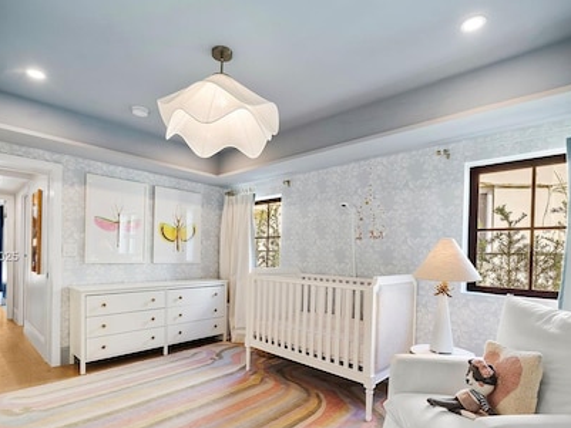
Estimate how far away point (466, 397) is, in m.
1.394
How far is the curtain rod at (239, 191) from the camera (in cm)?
429.5
